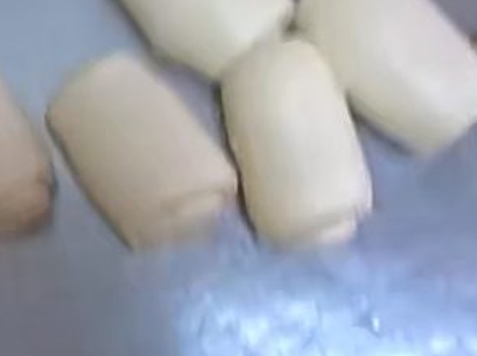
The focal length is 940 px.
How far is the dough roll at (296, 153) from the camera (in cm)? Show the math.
Edges: (276, 36), (328, 244)
Actual span: about 10.0 cm
Span in the image = sqrt((328 - 276)^2 + (244 - 36)^2) = 214 px
Distance = focal length * actual span / span in the image = 940 * 10.0 / 214 = 43.9 cm
